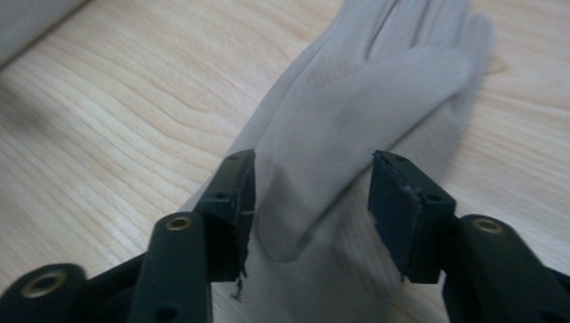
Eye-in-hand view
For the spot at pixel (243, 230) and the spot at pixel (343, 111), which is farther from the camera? The spot at pixel (343, 111).
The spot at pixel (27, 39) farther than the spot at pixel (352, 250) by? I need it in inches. Around 3.6 in.
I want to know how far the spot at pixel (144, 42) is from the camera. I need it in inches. Around 6.9 in.
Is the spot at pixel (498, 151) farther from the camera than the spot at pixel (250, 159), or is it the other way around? The spot at pixel (498, 151).
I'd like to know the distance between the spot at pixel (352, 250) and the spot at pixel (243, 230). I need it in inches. Around 1.4 in.
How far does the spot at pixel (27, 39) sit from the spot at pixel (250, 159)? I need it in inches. Around 7.4 in.
